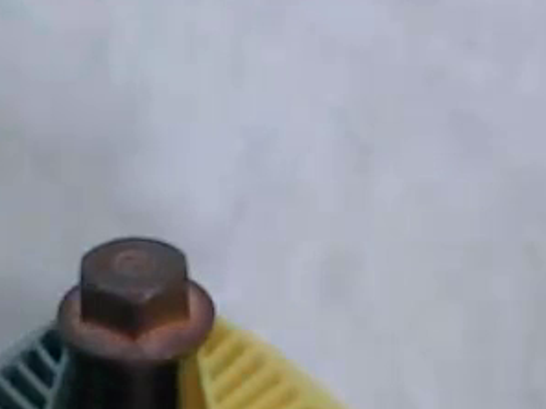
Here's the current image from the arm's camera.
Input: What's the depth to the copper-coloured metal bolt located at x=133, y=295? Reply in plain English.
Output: 0.108m or so.
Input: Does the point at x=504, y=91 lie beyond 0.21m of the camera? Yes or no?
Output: No.
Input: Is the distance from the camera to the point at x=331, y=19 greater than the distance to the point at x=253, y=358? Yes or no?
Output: Yes.
